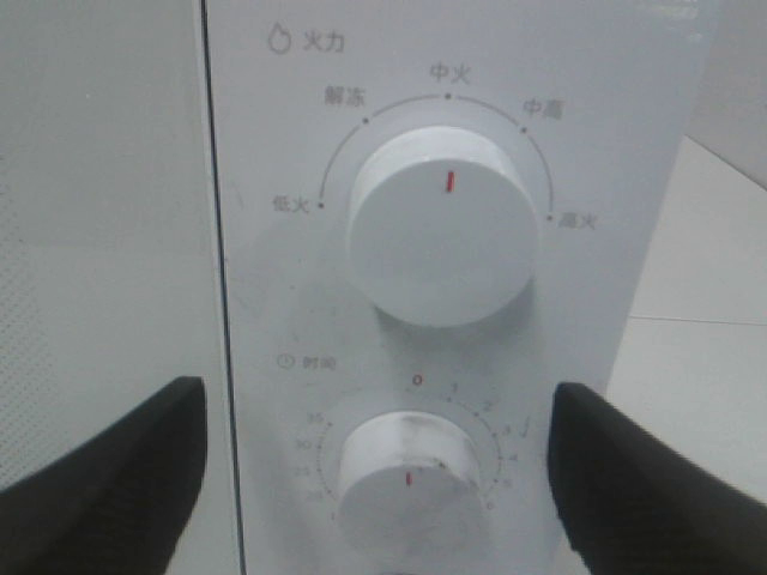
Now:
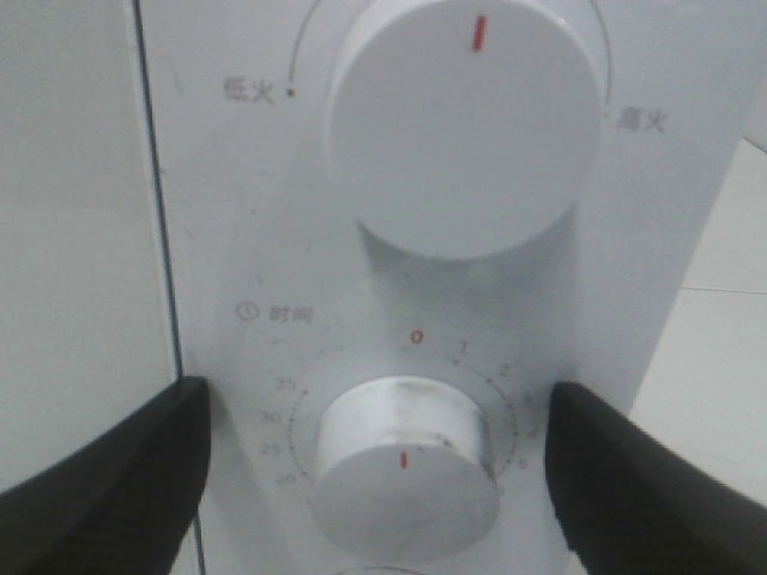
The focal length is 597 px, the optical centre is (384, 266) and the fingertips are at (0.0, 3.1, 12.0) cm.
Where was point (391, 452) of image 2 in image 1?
[398, 473]
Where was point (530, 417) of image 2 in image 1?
[511, 443]
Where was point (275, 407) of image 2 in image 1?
[306, 437]
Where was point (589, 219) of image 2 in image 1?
[545, 289]
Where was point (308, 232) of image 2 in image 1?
[333, 302]
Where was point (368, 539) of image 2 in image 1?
[381, 546]
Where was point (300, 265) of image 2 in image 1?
[326, 326]
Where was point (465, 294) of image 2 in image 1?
[454, 347]
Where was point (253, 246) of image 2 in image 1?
[291, 312]
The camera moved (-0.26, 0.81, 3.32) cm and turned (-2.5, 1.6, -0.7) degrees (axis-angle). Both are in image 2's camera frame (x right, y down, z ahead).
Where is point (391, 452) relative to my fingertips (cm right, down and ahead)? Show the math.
Match in image 1: (398, 473)
Lens distortion: small
Without the rotation = (398, 473) rotated by (2.5, -1.6, 0.7) degrees = (379, 444)
Parallax in x = 379 - 391 = -12 px
Pixels from centre = 379 - 384 = -5 px
Depth = (focal length * move right - pixels from centre * move ahead) / parallax = (597 * (-0.26) - (-5) * 3.32) / (-12) = (-155.22 - (-16.6)) / (-12) = -138.62 / (-12) = 11.6 cm
Right of the camera = (x - centre x) * depth / focal length = (391 - 384) * 11.6 / 597 = 0.1 cm
Down from the camera = (y - centre y) * depth / focal length = (452 - 266) * 11.6 / 597 = 3.6 cm
From the fingertips = (right, down, depth) - fingertips = (0.1, 3.6, 11.6) - (0.0, 3.1, 12.0) = (0.1, 0.5, -0.4) cm
Between the fingers? yes
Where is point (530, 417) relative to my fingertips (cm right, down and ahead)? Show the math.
Match in image 1: (511, 443)
Lens distortion: small
Without the rotation = (511, 443) rotated by (2.5, -1.6, 0.7) degrees = (490, 416)
Parallax in x = 490 - 530 = -40 px
Pixels from centre = 490 - 384 = 106 px
Depth = (focal length * move right - pixels from centre * move ahead) / parallax = (597 * (-0.26) - 106 * 3.32) / (-40) = (-155.22 - 351.92) / (-40) = -507.14 / (-40) = 12.7 cm
Right of the camera = (x - centre x) * depth / focal length = (530 - 384) * 12.7 / 597 = 3.1 cm
Down from the camera = (y - centre y) * depth / focal length = (417 - 266) * 12.7 / 597 = 3.2 cm
From the fingertips = (right, down, depth) - fingertips = (3.1, 3.2, 12.7) - (0.0, 3.1, 12.0) = (3.1, 0.1, 0.7) cm
Between the fingers? maybe
